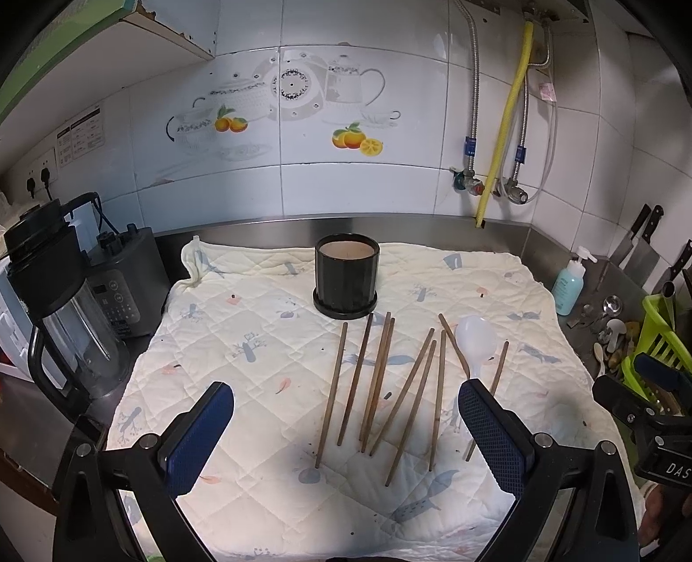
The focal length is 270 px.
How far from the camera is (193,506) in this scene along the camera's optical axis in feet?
0.581

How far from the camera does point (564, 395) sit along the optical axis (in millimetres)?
294

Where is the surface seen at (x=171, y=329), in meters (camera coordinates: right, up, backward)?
(-0.306, -0.079, -0.403)

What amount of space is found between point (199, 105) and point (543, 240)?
0.834 meters

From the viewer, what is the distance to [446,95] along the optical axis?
0.439 metres

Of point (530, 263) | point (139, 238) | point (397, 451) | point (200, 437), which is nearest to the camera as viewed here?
point (200, 437)

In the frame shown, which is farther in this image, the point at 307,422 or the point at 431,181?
the point at 431,181

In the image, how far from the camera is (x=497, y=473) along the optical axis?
6.2cm

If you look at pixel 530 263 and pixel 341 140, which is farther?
pixel 530 263

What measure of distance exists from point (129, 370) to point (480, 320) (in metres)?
0.618

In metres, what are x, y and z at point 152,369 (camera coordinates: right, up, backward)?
(-0.297, -0.129, -0.324)

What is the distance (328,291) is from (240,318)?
0.514 ft

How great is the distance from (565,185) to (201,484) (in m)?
0.879

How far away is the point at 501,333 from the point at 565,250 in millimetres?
318

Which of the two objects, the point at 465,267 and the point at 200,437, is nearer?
the point at 200,437

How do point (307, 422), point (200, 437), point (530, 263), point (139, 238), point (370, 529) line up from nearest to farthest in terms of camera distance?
point (200, 437) < point (370, 529) < point (307, 422) < point (139, 238) < point (530, 263)

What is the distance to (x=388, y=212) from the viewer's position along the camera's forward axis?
1.868 ft

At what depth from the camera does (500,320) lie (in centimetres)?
44.8

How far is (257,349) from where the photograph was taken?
1.248 ft

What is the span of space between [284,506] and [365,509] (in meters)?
0.082

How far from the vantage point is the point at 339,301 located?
0.434m

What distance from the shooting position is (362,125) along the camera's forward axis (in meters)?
0.463

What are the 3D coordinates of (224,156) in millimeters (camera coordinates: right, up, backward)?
(-233, 245, -452)
